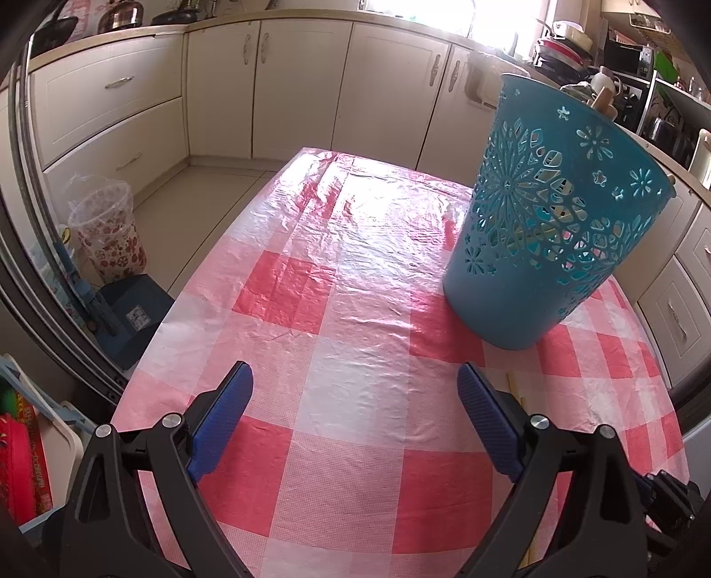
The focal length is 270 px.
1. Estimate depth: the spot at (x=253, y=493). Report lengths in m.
around 0.090 meters
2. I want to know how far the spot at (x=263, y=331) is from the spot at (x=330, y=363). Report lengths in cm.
around 4.3 centimeters
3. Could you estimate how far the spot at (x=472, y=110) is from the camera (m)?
around 0.836 meters
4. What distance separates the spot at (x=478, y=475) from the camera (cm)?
around 11.0 centimeters
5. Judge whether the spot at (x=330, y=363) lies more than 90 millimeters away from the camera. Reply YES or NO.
YES
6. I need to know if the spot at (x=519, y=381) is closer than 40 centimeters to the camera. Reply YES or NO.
YES
